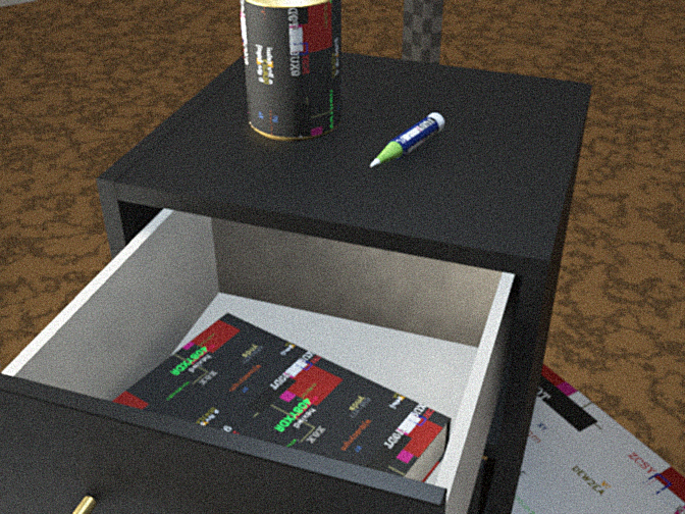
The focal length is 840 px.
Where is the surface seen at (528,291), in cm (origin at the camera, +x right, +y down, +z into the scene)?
(11.8, 2.2, 52.7)

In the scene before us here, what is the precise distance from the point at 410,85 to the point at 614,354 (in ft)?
5.722

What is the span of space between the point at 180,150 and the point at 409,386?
0.253 metres

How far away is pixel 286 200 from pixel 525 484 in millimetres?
416

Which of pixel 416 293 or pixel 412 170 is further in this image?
pixel 416 293

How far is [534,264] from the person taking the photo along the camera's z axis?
51.5cm

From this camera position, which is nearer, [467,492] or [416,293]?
[467,492]

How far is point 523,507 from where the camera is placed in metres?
0.791

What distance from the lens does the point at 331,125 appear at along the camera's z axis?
0.648 metres

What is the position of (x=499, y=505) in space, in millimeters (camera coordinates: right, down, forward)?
(122, 192, 644)

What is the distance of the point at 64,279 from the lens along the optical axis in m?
2.576

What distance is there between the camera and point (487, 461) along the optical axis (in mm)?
678

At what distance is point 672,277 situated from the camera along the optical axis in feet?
8.426

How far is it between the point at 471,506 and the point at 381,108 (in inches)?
12.78

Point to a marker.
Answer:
(411,139)

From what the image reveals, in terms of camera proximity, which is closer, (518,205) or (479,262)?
(479,262)

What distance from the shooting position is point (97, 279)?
1.884 feet

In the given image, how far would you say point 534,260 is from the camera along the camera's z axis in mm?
513
